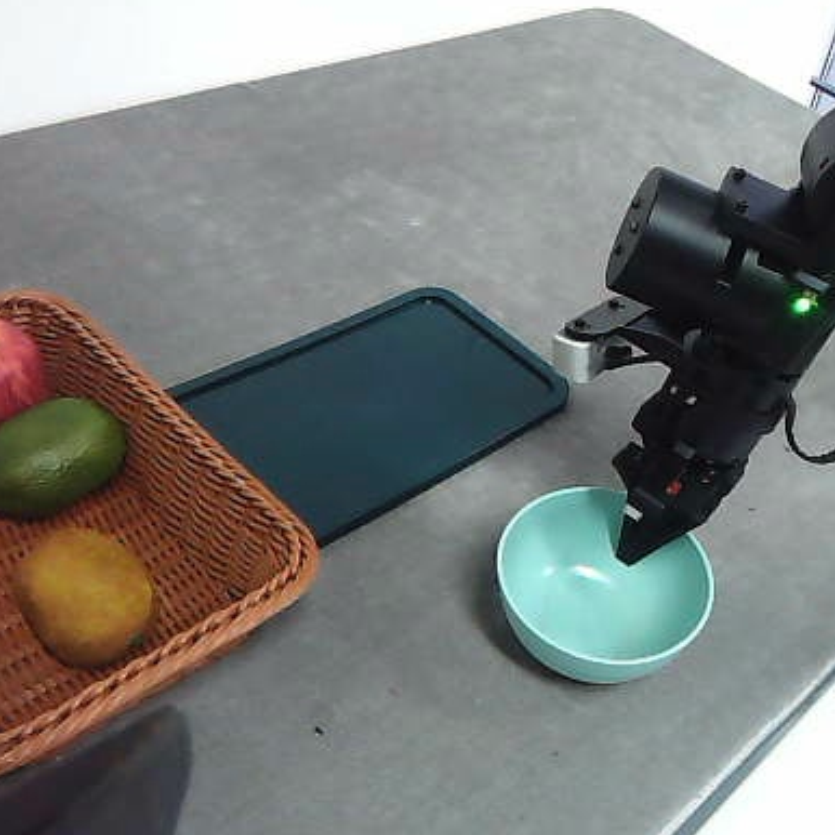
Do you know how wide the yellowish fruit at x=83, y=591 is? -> ~6.8 centimetres
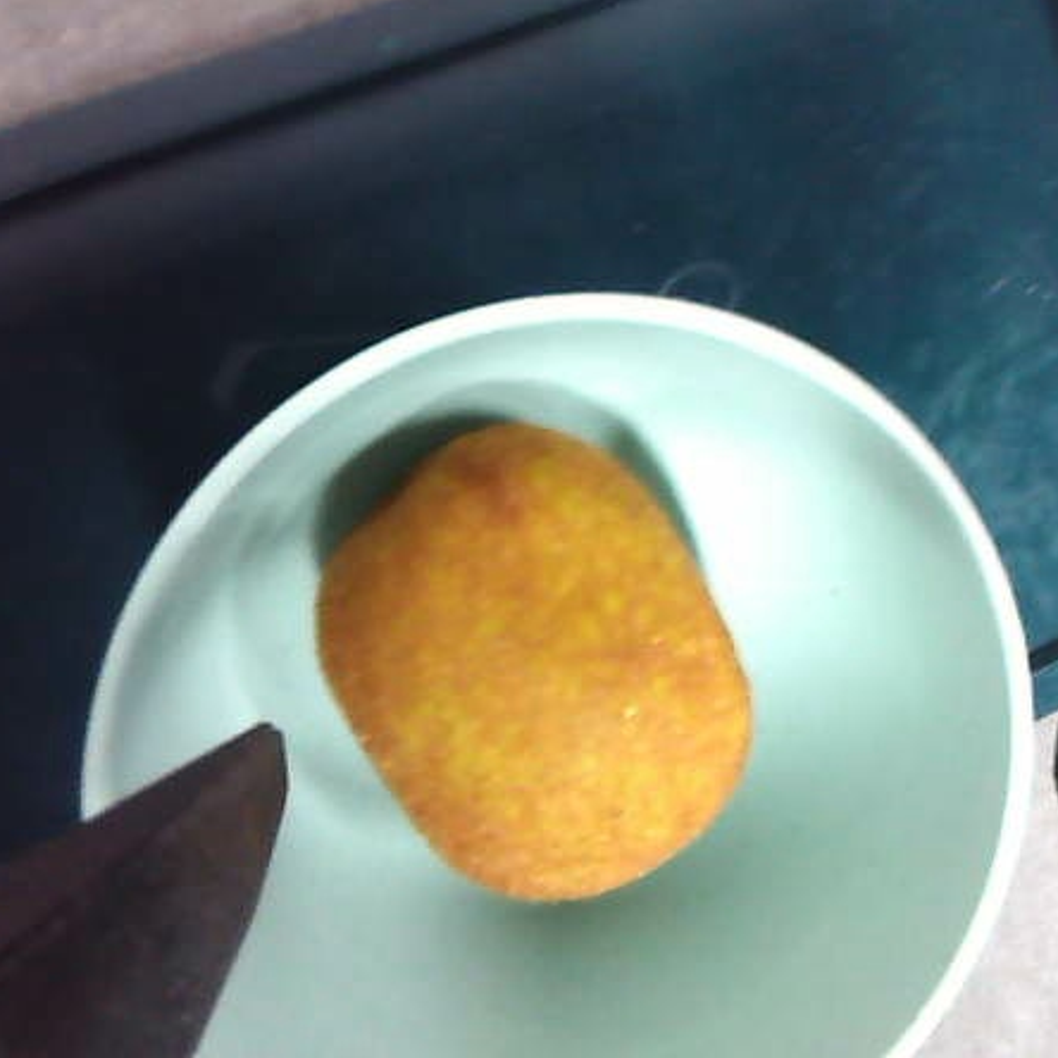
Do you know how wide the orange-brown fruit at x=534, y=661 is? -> ~5.2 centimetres
